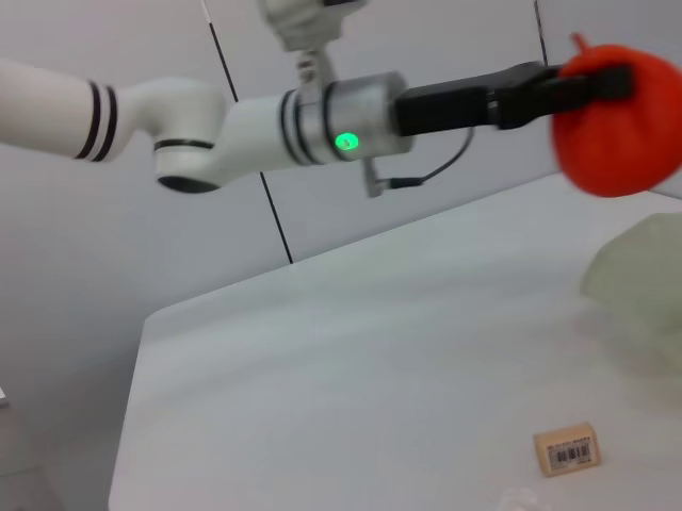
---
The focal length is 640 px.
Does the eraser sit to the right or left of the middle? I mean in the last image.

right

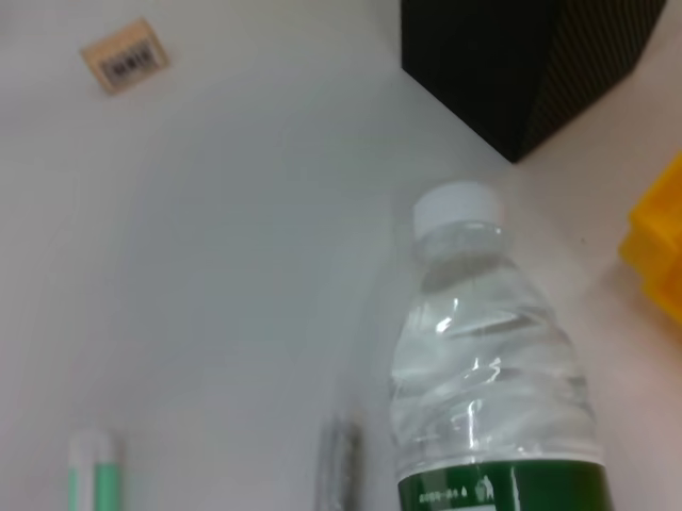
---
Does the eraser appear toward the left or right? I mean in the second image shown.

left

